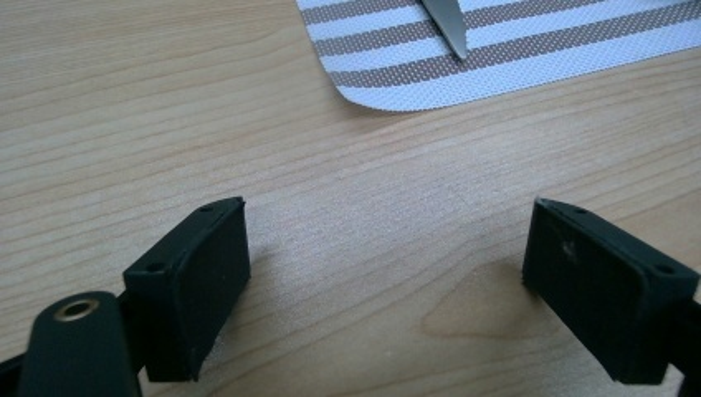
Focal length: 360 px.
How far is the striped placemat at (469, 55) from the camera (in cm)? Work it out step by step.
Real span ≈ 13.9 cm
Edge pixels: (319, 55), (658, 55)
Span in the image = 658 − 319 = 339 px
Depth = focal length × real span ÷ span in the image = 360 × 13.9 ÷ 339 = 14.8 cm
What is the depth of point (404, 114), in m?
0.131
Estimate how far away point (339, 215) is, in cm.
11.2
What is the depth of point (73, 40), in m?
0.150
